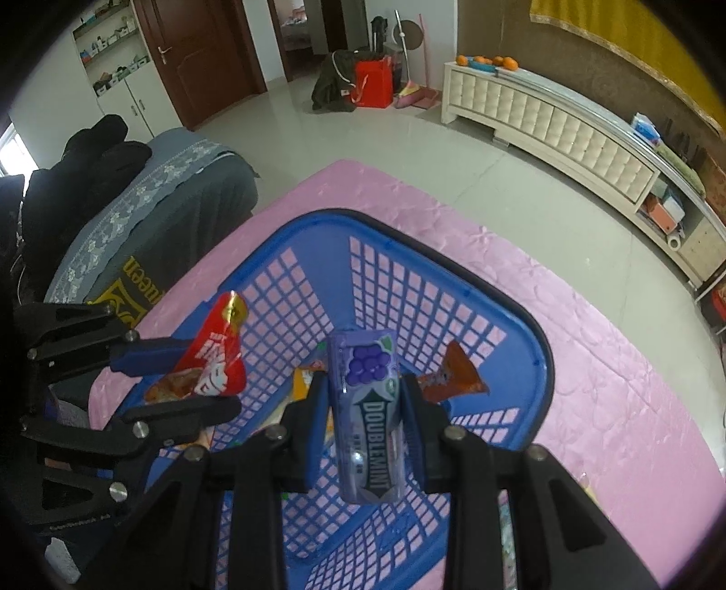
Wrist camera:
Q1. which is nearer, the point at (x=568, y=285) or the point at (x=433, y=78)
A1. The point at (x=568, y=285).

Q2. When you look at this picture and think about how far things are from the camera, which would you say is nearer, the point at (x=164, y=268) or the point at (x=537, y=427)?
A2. The point at (x=537, y=427).

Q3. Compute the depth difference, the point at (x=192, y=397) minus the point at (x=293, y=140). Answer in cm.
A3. Roughly -113.6 cm.

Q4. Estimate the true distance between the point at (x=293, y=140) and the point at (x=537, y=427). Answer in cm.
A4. Roughly 152.9 cm.

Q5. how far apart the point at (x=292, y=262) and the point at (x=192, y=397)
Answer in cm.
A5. Roughly 10.6 cm.

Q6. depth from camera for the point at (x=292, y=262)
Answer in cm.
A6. Roughly 17.0 cm.

